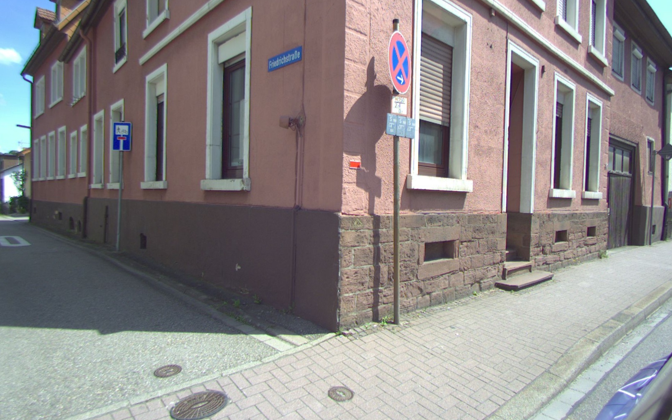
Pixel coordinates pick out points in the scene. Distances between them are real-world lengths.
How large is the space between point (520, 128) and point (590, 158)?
406 centimetres

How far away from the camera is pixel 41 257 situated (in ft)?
24.8

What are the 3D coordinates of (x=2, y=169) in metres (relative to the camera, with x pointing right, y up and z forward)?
(-37.13, 4.32, 41.10)

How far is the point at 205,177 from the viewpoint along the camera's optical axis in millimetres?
5843

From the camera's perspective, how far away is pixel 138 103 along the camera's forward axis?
8.34 m

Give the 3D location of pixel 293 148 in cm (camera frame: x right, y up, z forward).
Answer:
(-48, 67, 426)

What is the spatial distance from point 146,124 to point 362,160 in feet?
19.7

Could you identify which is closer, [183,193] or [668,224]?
[183,193]

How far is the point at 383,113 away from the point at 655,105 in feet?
48.6

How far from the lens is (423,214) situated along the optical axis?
14.9ft

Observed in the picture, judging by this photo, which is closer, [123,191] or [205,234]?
[205,234]

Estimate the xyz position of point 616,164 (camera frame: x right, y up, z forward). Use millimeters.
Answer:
(8398, 1305, 11612)

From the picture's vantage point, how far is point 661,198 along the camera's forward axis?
46.7 ft

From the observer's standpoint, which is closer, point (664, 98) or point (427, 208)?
point (427, 208)

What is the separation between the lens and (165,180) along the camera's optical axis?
701cm

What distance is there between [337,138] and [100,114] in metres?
10.1

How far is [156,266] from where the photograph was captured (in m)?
6.67

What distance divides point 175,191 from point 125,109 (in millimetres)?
3725

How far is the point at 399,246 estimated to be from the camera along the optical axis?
168 inches

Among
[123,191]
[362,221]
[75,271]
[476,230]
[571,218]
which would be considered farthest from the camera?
[123,191]

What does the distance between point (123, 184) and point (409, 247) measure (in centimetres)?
774

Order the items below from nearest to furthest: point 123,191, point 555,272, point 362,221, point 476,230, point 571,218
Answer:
point 362,221 → point 476,230 → point 555,272 → point 571,218 → point 123,191

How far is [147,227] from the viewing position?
303 inches
